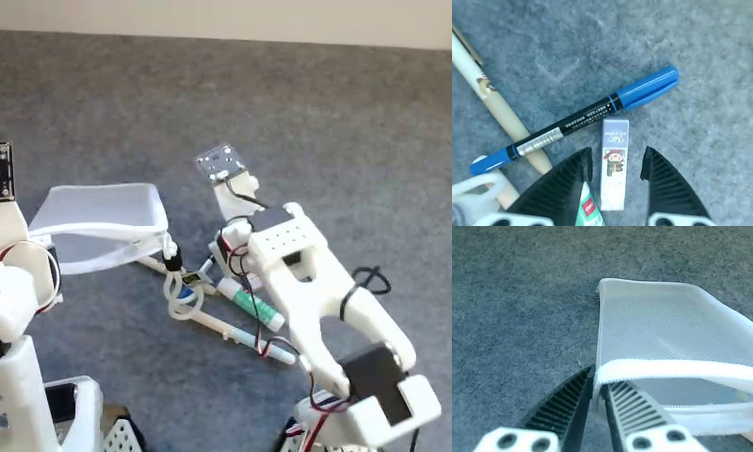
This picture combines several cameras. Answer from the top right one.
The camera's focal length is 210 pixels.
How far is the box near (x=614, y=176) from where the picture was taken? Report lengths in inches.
About 5.4 in from the camera.

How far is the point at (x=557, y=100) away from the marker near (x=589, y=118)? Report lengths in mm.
Approximately 28 mm.

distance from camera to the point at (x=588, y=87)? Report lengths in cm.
14.4 cm, roughly.

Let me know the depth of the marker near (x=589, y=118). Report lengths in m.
The camera is 0.133 m from the marker near (x=589, y=118).

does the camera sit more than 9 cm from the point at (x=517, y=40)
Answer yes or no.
Yes

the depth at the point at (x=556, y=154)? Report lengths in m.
Roughly 0.150 m from the viewpoint.

